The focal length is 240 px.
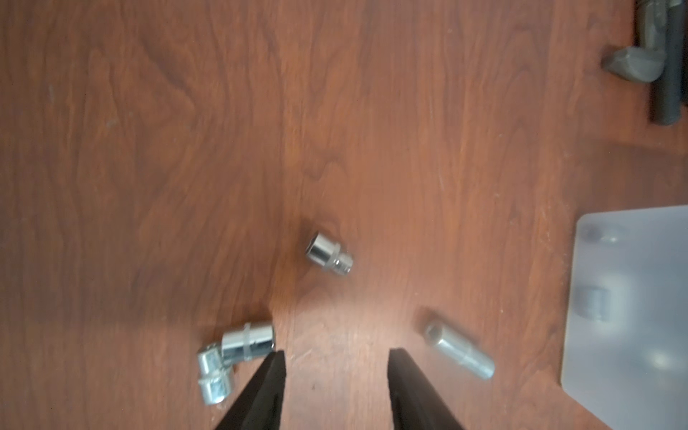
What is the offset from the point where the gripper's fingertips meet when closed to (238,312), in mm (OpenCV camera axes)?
(-57, -2, 40)

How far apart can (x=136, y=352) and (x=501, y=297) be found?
0.755 ft

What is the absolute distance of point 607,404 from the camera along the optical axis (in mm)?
156

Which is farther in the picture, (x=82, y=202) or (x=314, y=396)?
(x=314, y=396)

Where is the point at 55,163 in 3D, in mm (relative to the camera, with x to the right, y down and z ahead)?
(-137, -25, 115)

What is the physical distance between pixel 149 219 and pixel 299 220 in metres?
0.08

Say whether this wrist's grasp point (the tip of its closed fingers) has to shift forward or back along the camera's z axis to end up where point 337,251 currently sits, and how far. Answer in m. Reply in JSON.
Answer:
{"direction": "forward", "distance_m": 0.039}

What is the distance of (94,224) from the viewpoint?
119 millimetres

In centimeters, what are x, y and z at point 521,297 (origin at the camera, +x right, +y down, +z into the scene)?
(13.6, 5.4, 17.9)

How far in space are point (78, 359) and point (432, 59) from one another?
25.4 centimetres

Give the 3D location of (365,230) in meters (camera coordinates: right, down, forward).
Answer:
(0.016, 0.006, 0.151)

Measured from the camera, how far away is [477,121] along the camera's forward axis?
16.6 cm

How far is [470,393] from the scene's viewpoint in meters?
0.17

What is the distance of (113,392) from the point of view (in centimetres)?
12.4

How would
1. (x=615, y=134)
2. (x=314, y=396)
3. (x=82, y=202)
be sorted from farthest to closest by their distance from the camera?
(x=615, y=134), (x=314, y=396), (x=82, y=202)

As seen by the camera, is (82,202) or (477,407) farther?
(477,407)

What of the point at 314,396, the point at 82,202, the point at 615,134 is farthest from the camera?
the point at 615,134

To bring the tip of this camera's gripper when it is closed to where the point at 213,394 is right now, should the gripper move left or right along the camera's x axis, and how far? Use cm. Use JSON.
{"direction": "left", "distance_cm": 6.3}

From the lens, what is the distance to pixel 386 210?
0.502ft

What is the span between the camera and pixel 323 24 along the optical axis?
14.0 cm

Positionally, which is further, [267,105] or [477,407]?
[477,407]

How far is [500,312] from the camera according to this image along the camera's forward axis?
6.91 inches

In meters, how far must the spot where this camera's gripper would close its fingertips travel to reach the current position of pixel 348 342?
0.06

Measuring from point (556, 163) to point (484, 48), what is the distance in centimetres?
9.7

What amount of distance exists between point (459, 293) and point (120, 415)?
8.20 inches

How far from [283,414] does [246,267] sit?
0.283 ft

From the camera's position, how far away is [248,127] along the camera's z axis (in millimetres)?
133
